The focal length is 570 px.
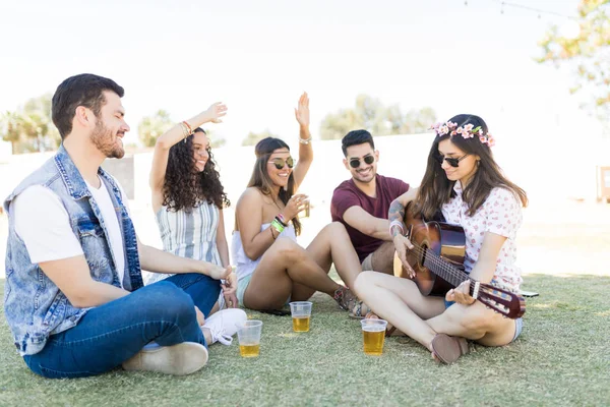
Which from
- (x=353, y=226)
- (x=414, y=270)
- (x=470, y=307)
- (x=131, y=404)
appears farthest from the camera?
(x=353, y=226)

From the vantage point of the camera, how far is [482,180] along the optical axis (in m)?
3.33

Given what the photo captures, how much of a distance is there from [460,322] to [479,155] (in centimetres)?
99

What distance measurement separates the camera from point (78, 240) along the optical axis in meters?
2.66

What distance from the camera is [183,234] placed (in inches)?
165

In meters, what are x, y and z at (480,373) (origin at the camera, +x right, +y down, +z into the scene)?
(0.88, 0.85, 2.87)

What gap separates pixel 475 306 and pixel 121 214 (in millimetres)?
1940

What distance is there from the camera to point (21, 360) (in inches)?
128

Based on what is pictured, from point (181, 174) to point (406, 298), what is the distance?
1.89 meters

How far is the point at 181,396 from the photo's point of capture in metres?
2.62

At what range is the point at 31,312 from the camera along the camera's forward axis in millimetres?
2621

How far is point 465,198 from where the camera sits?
339cm

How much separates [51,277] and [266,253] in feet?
6.16

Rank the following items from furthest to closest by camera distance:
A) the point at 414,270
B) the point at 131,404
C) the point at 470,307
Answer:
the point at 414,270 > the point at 470,307 > the point at 131,404

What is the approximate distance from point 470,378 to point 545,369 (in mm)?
429

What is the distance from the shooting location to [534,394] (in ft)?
8.43

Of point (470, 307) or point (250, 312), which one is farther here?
point (250, 312)

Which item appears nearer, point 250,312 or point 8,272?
point 8,272

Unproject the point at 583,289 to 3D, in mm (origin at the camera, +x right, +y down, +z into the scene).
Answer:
(2550, 788, 5242)

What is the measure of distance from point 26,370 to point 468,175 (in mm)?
2718

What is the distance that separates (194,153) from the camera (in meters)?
4.35

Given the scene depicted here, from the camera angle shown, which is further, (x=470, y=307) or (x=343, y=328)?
(x=343, y=328)

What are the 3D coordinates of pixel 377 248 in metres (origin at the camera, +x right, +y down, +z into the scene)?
(0.59, 0.37, 4.62)
